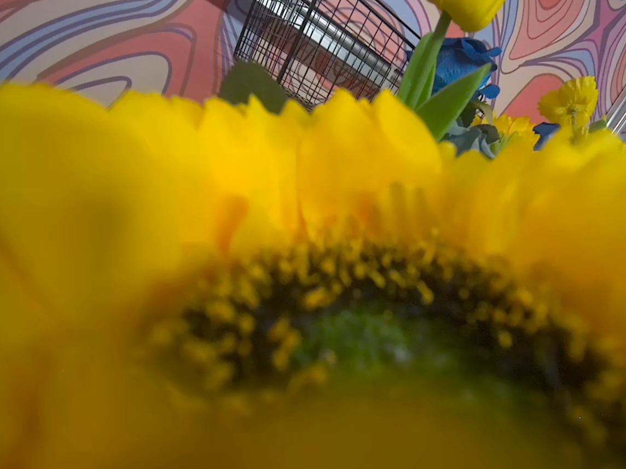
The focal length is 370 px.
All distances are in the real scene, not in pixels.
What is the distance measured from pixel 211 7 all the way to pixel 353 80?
0.185m

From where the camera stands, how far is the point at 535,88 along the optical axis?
25.83 inches

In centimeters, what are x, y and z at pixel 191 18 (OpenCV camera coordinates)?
(-13.1, -22.1, 40.9)

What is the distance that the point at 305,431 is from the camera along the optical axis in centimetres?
7.0

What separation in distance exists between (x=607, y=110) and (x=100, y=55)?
3.079 ft

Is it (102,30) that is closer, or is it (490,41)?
(102,30)

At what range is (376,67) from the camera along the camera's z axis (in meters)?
0.469

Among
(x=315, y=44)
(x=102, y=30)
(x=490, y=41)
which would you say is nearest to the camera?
(x=102, y=30)

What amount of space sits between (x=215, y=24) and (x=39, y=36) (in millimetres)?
166

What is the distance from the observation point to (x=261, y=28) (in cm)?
41.8

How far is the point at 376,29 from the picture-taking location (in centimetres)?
49.7

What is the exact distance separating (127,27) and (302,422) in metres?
0.439

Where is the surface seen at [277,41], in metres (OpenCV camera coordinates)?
(-0.040, -0.216, 0.440)

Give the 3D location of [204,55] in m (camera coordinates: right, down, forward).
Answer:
(-0.123, -0.193, 0.431)

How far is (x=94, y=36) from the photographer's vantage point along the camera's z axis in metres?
0.385

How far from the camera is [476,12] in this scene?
0.144 m

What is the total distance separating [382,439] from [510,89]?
0.721m

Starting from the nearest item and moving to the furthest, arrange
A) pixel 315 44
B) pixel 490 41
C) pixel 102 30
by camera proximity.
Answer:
pixel 102 30 → pixel 315 44 → pixel 490 41

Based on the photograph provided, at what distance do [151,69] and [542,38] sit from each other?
63.1 centimetres

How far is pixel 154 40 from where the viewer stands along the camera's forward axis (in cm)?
40.6

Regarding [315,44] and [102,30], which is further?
[315,44]

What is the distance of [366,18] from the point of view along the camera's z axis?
1.518 feet
